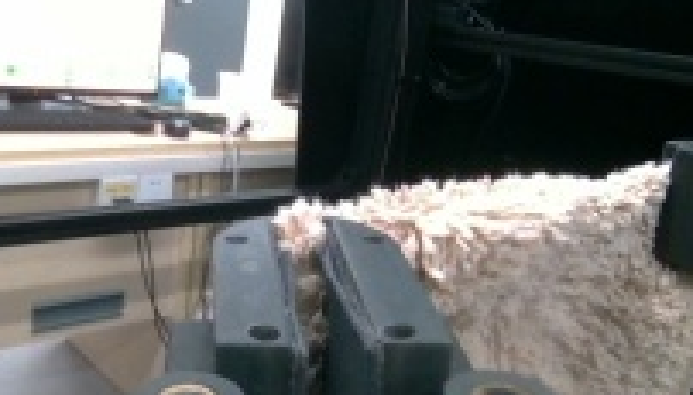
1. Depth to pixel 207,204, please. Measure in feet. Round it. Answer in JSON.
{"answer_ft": 4}
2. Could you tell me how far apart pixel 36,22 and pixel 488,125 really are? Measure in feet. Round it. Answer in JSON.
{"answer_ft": 3}
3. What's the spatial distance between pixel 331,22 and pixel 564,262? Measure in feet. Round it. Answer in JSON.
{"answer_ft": 4}
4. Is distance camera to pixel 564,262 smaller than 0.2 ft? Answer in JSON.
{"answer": false}
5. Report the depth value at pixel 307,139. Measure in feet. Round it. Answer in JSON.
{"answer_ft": 5}
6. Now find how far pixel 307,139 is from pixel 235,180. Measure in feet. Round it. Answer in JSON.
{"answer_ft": 1}
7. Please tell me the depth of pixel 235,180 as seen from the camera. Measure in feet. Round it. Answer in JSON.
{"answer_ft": 5}
